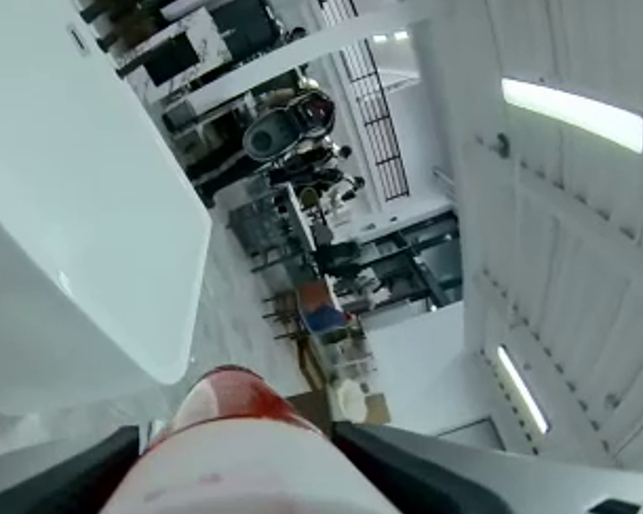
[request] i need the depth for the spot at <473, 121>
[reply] 319 cm
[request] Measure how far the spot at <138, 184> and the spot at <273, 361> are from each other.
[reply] 257 cm
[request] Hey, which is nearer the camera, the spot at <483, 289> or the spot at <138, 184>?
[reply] the spot at <138, 184>
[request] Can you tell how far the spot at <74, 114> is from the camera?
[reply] 70 cm
